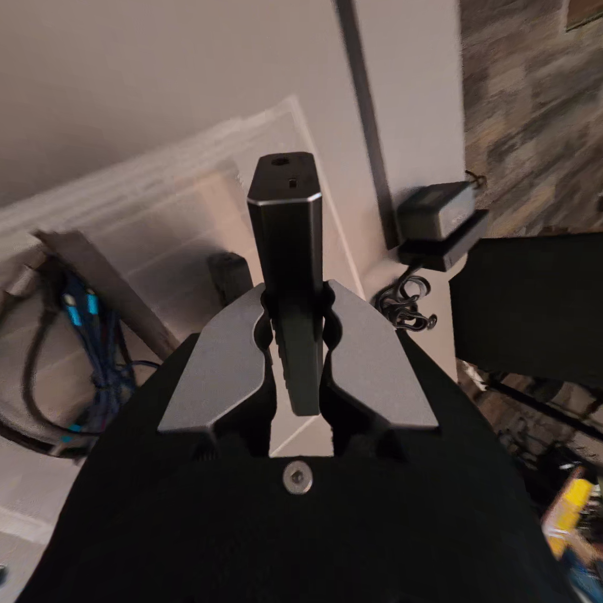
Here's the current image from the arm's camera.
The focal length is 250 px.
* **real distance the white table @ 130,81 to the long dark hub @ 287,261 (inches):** 8
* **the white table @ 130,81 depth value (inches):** 7
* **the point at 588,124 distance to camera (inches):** 83
